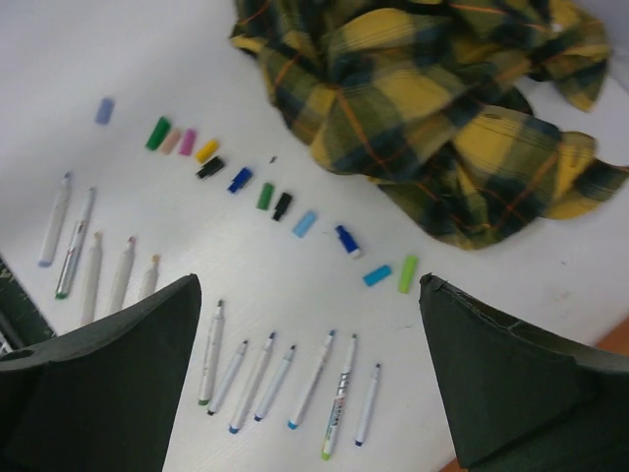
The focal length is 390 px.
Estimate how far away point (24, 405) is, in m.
0.06
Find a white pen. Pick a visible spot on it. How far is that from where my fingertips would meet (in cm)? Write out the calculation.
Where the fingertips would meet: pixel (309, 280), depth: about 14.9 cm
White pen: pixel (296, 420), depth: about 40.5 cm
Forward = object depth - fingertip depth = 40.5 - 14.9 = 25.6 cm
Right of the fingertips: about -1.7 cm
Down from the fingertips: about 17.7 cm
Distance = sqrt(forward^2 + right^2 + down^2) = sqrt(25.6^2 + (-1.7)^2 + 17.7^2) = 31.2 cm
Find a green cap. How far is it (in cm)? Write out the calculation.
Position in the image: (411, 261)
Opposite edges: (402, 293), (413, 256)
Span in pixels = sqrt((413 - 402)^2 + (293 - 256)^2) = 39 px
Actual span: about 4.3 cm
Depth = focal length * actual span / span in pixels = 390 * 4.3 / 39 = 43.0 cm
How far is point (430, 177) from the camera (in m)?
0.41
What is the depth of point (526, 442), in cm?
7.7
